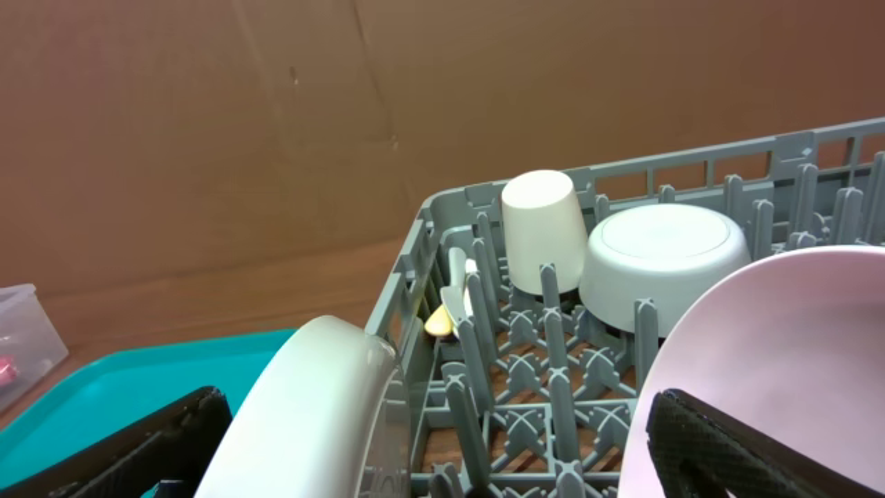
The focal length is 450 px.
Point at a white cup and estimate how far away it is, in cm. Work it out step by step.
Pixel: (545, 228)
Edge pixels: (505, 235), (585, 227)
Size in the image = √((585 - 505)² + (235 - 227)²) = 80 px
Physical size ≈ 6.2 cm
Depth = focal length · physical size / size in the image = 450 · 6.2 / 80 = 34.9 cm
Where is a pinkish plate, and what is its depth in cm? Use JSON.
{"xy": [772, 352], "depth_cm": 14.3}
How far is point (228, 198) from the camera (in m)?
0.66
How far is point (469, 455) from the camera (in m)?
0.24
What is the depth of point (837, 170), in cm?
39.5
